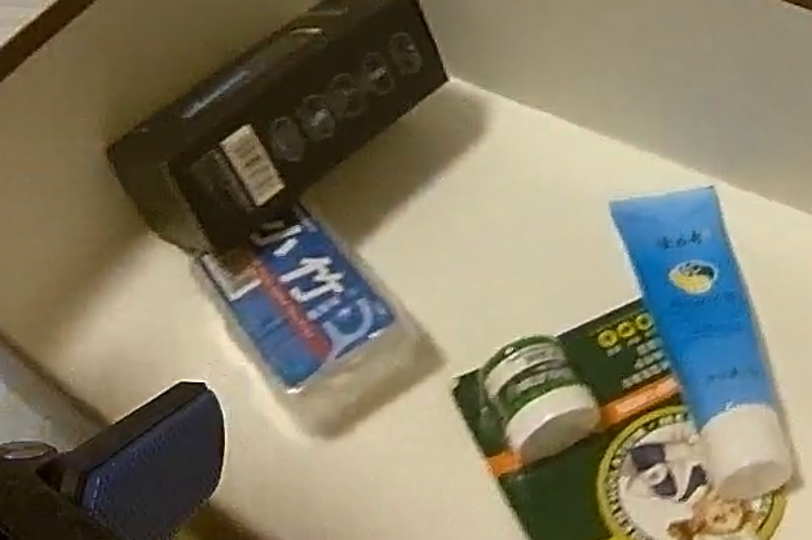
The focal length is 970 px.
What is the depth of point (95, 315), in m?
0.38
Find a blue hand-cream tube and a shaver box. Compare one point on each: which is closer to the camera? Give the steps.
Blue hand-cream tube: at (674, 238), depth ≈ 38.9 cm
Shaver box: at (229, 156), depth ≈ 34.5 cm
Comparison: 34.5 < 38.9
Answer: shaver box
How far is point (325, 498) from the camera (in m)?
0.33
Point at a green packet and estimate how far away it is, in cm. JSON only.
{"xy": [623, 518], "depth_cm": 31.5}
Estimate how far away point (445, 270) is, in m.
0.39
